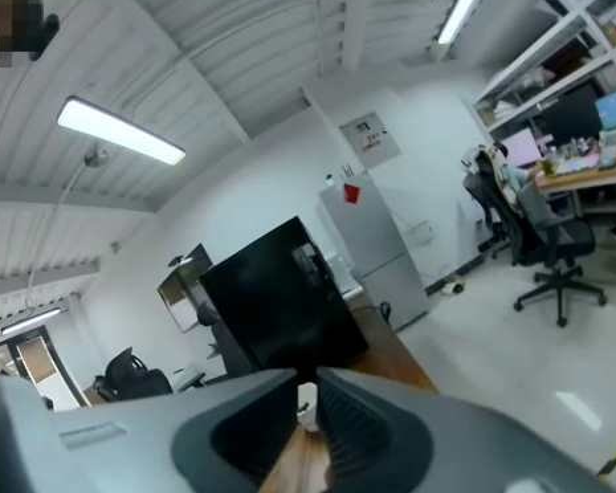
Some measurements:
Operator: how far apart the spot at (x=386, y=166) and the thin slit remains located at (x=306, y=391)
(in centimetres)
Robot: 220.6 cm.
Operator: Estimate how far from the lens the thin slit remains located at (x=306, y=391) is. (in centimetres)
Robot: 42.0 cm.
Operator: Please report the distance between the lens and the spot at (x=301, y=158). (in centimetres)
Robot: 227.4 cm.
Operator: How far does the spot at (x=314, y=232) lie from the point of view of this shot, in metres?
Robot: 2.249 m.
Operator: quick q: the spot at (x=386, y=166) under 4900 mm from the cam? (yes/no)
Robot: Yes.
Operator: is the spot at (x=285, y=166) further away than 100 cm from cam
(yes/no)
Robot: Yes.
